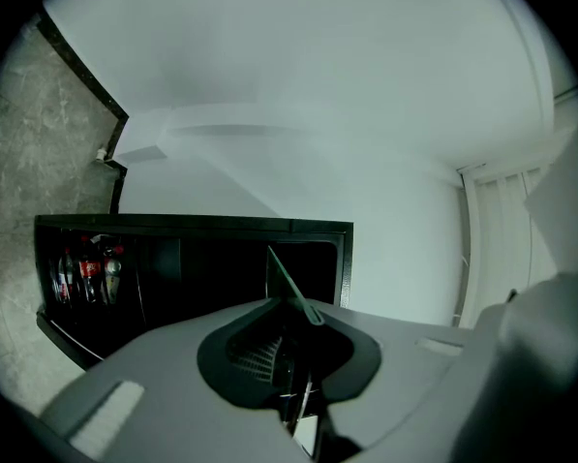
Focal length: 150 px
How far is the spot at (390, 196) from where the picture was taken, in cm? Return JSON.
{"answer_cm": 71.1}

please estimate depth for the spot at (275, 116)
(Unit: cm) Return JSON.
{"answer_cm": 57.4}

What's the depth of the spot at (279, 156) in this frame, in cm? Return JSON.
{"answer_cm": 59.6}

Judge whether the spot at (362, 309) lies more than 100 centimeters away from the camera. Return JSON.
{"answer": false}

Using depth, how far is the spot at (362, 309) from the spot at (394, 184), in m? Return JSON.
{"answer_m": 0.717}

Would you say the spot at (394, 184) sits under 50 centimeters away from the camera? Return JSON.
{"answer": false}

